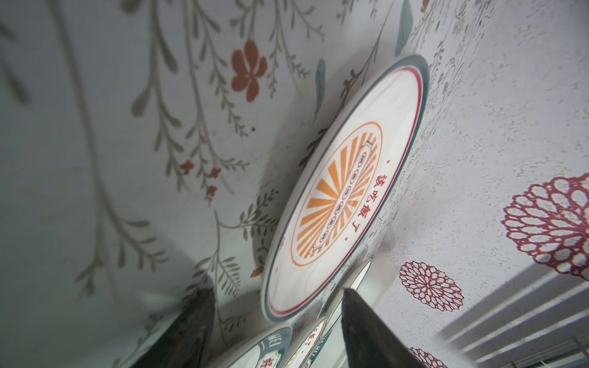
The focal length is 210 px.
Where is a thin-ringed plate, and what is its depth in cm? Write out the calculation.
Location: (354, 166)
Edge pixels: (267, 318), (418, 56)
Size in pixels = sqrt((418 - 267)^2 + (318 - 56)^2) = 302 px
True size ≈ 18.2 cm
Distance from the camera = focal length * true size / size in pixels = 210 * 18.2 / 302 = 12.7 cm
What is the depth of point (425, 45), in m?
0.15
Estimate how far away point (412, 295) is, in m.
0.72
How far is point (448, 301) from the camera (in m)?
0.62
